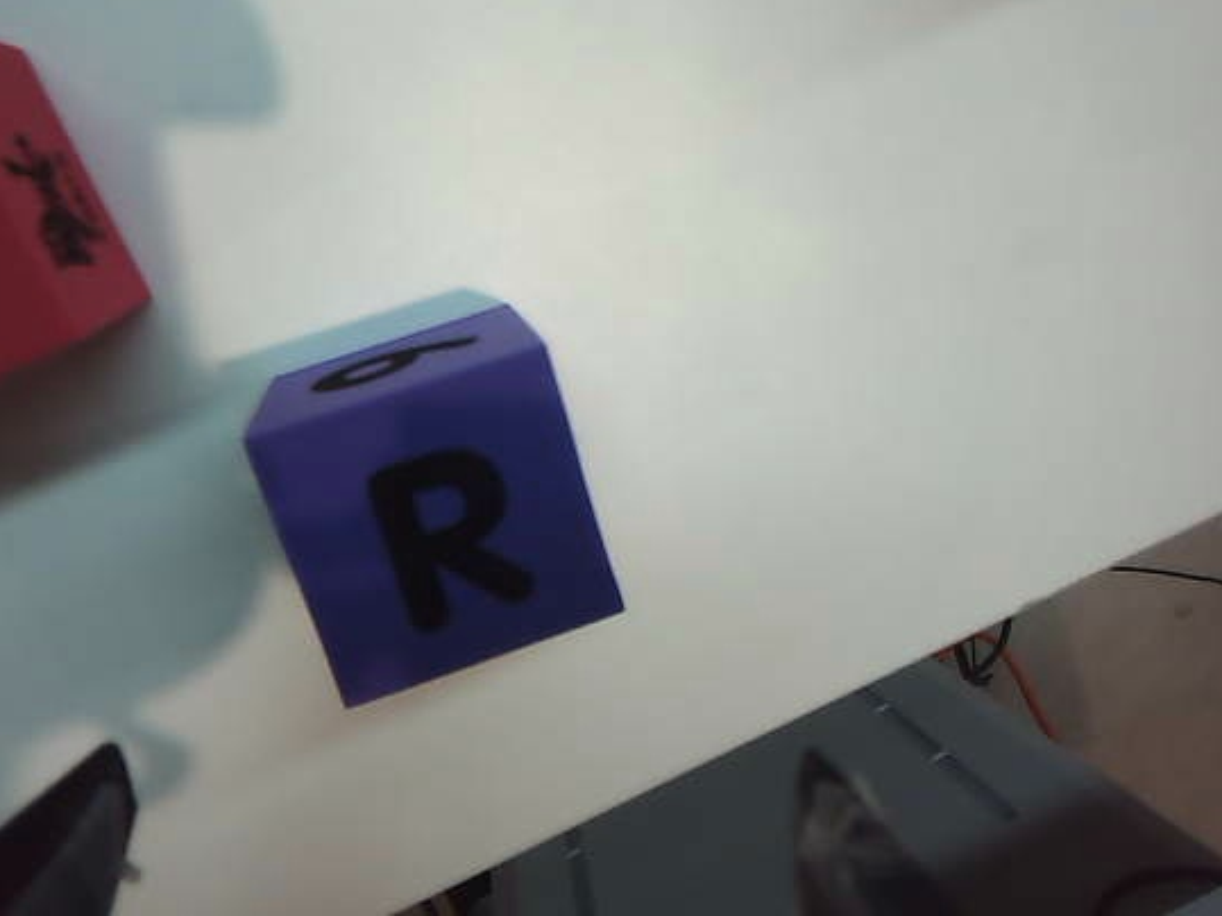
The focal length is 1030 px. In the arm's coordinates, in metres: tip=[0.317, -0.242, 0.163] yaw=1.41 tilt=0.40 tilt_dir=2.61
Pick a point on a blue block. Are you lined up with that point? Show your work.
Blue block: at (416, 463)
Where the gripper would land: (432, 541)
Error right in the picture ≈ -0.003 m
Error up in the picture ≈ 0.014 m
Picture right, in the arm's axes = (cos(yaw), sin(yaw)) = (cos(1.41), sin(1.41)) = (0.160, 0.987)
Picture up, in the arm's axes = (-sin(yaw), cos(yaw)) = (-0.987, 0.160)
Move = error right × picture right + error up × picture up = -0.003 × (0.160, 0.987) + 0.014 × (-0.987, 0.160) = (-0.014, -0.001) m
Goal = tip + move = (0.317, -0.242) + (-0.014, -0.001) = (0.303, -0.243) m
Distance to move = √((-0.014)² + (-0.001)²) = 0.014 m
Lined up (within 0.02 m)? 0.014 < 0.02, so yes
